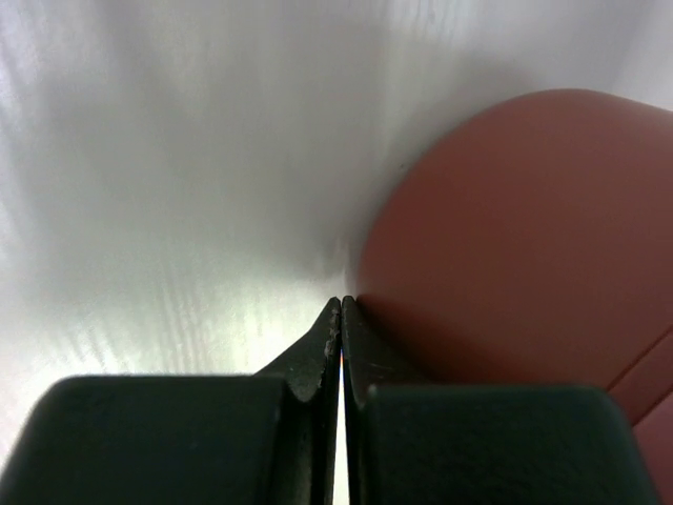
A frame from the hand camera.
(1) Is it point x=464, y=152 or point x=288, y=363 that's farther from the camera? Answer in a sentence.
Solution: Depth comparison of point x=464, y=152 and point x=288, y=363: the farther is point x=464, y=152.
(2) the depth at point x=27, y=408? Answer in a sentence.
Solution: The estimated depth of point x=27, y=408 from the camera is 12.8 centimeters.
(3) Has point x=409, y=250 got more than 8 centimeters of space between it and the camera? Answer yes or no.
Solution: yes
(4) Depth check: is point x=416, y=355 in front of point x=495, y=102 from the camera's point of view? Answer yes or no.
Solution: yes
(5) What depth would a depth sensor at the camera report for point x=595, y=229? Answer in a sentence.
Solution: Point x=595, y=229 lies at roughly 9.5 centimeters from the camera.
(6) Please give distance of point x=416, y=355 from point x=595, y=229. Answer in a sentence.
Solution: distance from point x=416, y=355 to point x=595, y=229 is roughly 5.7 centimeters
